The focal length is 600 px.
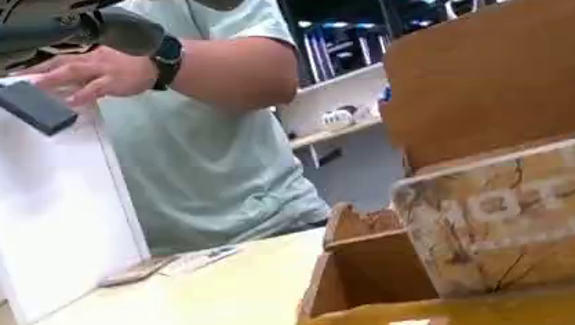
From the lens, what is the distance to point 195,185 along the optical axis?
85.8 cm

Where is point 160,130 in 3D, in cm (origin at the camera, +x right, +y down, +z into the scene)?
(-18.3, -4.6, 84.8)

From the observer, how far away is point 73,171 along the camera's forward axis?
63.9 centimetres

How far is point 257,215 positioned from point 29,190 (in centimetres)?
35.8

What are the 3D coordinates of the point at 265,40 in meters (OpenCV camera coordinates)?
(-0.030, -0.155, 0.780)

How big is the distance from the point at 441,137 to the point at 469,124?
0.042ft

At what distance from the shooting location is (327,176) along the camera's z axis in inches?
110.99

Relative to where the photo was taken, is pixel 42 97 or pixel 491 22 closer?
pixel 491 22

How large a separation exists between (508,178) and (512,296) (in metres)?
0.032

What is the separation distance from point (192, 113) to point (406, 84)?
601mm

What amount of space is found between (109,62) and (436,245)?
1.917ft

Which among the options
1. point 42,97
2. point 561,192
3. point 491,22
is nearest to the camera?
point 561,192

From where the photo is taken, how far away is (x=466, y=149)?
0.274m

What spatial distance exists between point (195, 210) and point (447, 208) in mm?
757

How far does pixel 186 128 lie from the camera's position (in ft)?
2.786

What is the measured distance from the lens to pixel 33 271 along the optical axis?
56.4 cm

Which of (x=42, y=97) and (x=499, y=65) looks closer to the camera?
(x=499, y=65)

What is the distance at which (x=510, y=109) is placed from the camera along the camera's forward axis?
0.265m

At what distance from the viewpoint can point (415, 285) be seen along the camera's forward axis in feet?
0.570

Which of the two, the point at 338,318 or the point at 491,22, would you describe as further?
the point at 491,22

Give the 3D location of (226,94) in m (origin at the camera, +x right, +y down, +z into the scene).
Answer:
(-0.078, -0.085, 0.761)

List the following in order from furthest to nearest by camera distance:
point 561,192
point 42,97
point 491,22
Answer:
point 42,97, point 491,22, point 561,192

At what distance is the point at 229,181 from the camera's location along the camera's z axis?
0.861 m
